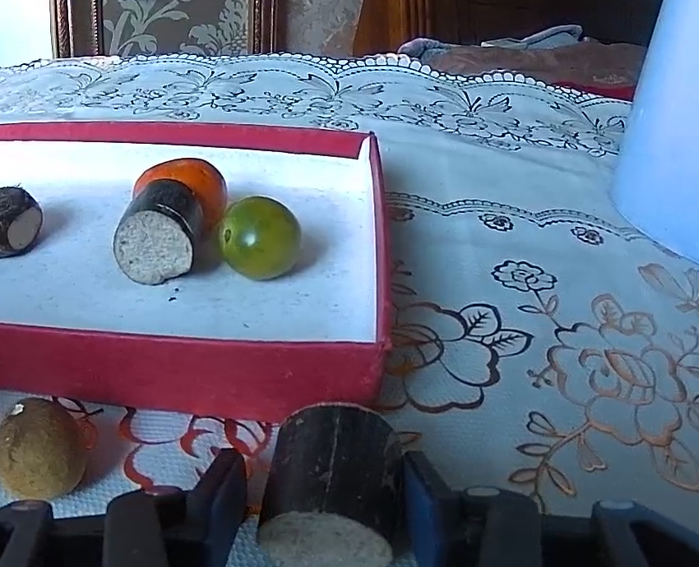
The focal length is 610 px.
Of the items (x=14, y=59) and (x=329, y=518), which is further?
(x=14, y=59)

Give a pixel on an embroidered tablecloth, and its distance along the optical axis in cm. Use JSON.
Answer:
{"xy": [629, 371], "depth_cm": 22.7}

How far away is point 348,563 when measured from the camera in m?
0.127

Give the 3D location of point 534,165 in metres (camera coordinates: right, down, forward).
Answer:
(0.132, -0.084, 0.417)

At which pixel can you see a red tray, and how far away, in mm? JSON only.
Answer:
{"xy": [53, 363], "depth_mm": 177}

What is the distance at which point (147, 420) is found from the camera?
7.39 inches

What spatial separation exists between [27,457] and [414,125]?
0.387 m

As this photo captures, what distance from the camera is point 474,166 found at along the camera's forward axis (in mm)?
403

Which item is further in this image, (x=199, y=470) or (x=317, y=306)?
(x=317, y=306)

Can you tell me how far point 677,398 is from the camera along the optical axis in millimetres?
217

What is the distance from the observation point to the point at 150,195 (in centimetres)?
24.3

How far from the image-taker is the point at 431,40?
3.948ft

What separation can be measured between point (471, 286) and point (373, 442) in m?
0.150

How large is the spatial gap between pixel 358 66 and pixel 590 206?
324 millimetres

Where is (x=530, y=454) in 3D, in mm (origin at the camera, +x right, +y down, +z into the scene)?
(59, 55, 188)

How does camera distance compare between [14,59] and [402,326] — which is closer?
[402,326]

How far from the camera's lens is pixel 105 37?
890 millimetres

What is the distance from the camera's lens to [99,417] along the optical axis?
185 millimetres

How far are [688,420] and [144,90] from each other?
20.04 inches
